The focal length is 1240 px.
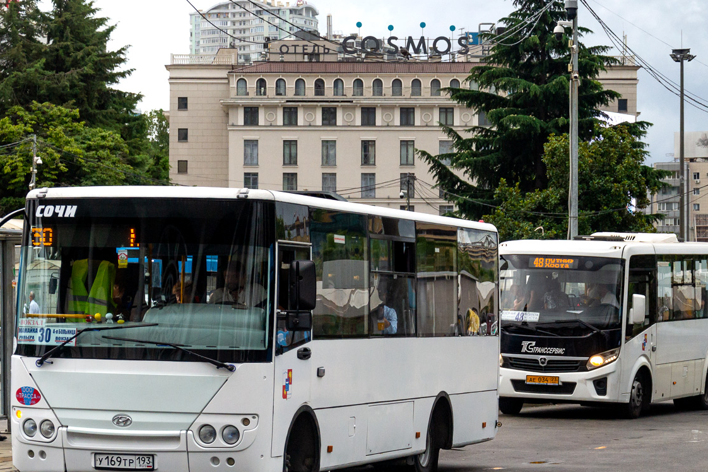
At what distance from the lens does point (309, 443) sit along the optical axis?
35.6ft

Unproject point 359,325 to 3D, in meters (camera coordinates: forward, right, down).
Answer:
(11.86, 0.05, 0.85)

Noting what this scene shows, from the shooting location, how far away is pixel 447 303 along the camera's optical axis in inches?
553

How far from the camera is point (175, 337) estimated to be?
9844 millimetres

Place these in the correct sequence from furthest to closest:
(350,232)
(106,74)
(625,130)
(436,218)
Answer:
(106,74), (625,130), (436,218), (350,232)

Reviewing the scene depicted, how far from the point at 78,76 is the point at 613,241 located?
5154 centimetres

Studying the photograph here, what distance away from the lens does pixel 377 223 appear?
40.4 ft

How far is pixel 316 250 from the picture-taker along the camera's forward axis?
36.4ft

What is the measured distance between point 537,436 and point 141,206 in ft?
33.7

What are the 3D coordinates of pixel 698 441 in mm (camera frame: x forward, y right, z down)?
(17791, 4954, 2956)

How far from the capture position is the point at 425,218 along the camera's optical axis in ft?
44.2

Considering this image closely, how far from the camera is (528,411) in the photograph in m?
24.0

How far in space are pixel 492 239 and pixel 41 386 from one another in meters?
7.26

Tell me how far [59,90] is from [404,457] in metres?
59.3

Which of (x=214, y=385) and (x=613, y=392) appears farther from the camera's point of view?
(x=613, y=392)

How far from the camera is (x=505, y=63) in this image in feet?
156

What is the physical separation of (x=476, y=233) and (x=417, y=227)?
2.07 meters

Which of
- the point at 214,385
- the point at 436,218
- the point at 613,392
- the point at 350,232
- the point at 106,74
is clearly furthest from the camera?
the point at 106,74

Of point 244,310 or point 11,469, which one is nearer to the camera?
point 244,310

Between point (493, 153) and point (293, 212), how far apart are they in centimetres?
3689

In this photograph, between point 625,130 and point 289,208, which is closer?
point 289,208

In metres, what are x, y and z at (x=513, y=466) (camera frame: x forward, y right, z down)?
(14.80, 1.91, 2.75)

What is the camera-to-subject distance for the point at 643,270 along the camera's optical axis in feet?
73.1
